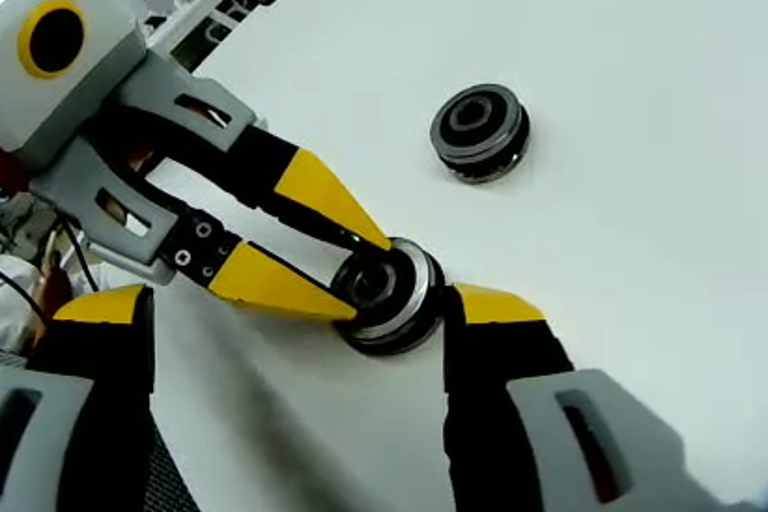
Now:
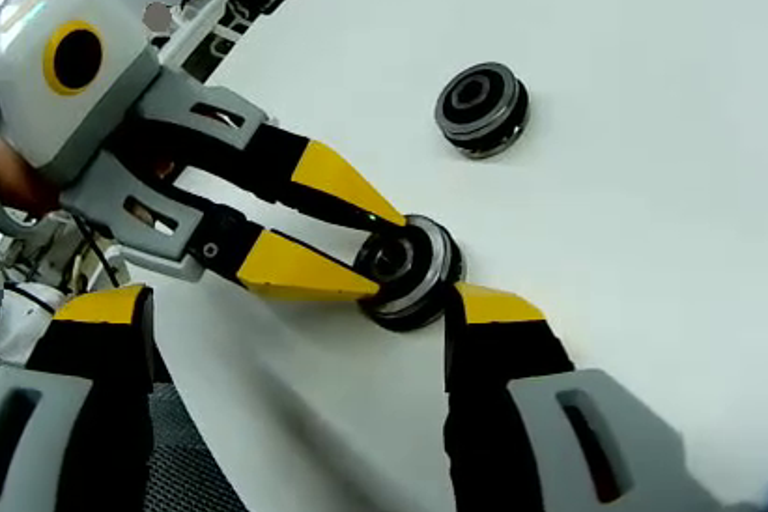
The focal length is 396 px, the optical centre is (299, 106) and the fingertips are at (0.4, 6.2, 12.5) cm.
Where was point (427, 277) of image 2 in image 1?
[408, 304]
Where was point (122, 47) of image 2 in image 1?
[106, 30]
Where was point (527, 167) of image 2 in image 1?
[524, 195]
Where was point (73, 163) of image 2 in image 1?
[46, 149]
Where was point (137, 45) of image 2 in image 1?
[122, 29]
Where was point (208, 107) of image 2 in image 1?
[194, 100]
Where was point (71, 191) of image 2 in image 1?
[43, 178]
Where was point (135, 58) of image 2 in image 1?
[118, 43]
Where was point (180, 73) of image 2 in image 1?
[168, 61]
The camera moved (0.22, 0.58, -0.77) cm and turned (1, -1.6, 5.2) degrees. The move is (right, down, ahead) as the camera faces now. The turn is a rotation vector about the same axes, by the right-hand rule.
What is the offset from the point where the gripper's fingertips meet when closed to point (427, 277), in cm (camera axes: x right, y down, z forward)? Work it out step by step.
Same point in image 1: (408, 304)
Lens distortion: too large to triangulate
Depth by eye ≈ 11.9 cm
Right of the camera ≈ 4.3 cm
Down from the camera ≈ 5.7 cm
From the fingertips = (right, down, depth) − fingertips = (4.3, 5.7, 11.9) − (0.4, 6.2, 12.5) = (3.9, -0.5, -0.6) cm
Would closing now pinch that exact spot? maybe
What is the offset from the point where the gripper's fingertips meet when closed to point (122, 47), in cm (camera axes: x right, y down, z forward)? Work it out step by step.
Same point in image 1: (106, 30)
Lens distortion: too large to triangulate
Depth by eye ≈ 14.5 cm
Right of the camera ≈ -7.0 cm
Down from the camera ≈ -2.3 cm
From the fingertips = (right, down, depth) − fingertips = (-7.0, -2.3, 14.5) − (0.4, 6.2, 12.5) = (-7.4, -8.5, 2.0) cm
Would closing now pinch that exact spot? no
